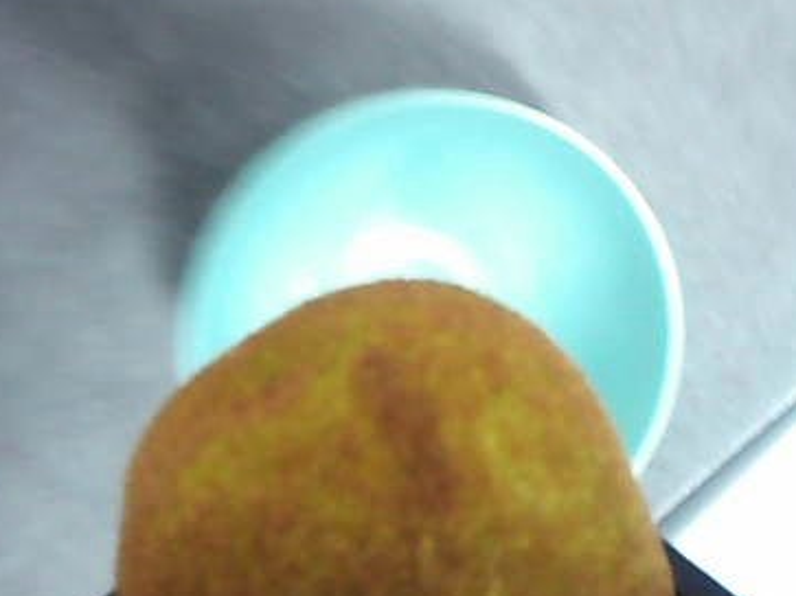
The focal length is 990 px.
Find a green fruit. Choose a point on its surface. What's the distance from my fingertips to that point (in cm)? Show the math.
Where the fingertips would meet: pixel (430, 568), depth ≈ 12.3 cm
Green fruit: pixel (398, 586), depth ≈ 8.1 cm
Ahead = object depth - fingertip depth = 8.1 - 12.3 = -4.2 cm
Right of the fingertips ≈ -0.3 cm
Down from the fingertips ≈ -0.9 cm
Total distance = √(ahead² + right² + down²) = √((-4.2)² + (-0.3)² + (-0.9)²) = 4.3 cm
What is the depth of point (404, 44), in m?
0.29
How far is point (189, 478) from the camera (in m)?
0.09
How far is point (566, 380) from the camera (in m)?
0.10
